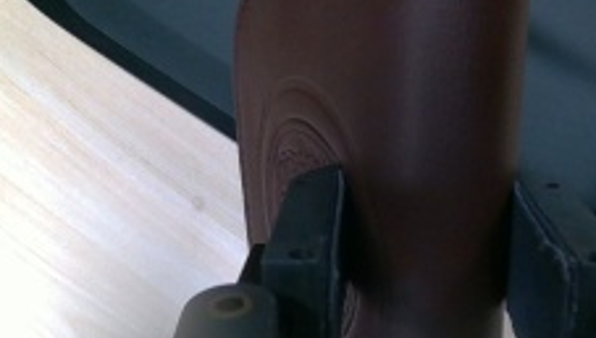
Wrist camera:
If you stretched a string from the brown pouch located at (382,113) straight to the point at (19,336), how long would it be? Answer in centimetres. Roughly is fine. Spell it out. twenty-five centimetres
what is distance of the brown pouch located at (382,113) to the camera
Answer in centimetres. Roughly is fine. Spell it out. nine centimetres
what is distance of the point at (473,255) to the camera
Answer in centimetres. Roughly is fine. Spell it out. nine centimetres
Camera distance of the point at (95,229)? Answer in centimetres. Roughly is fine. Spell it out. twenty-six centimetres
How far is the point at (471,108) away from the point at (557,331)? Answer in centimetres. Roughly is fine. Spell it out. three centimetres
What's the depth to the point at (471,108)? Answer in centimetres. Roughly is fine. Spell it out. eight centimetres
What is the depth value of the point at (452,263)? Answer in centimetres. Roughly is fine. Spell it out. nine centimetres
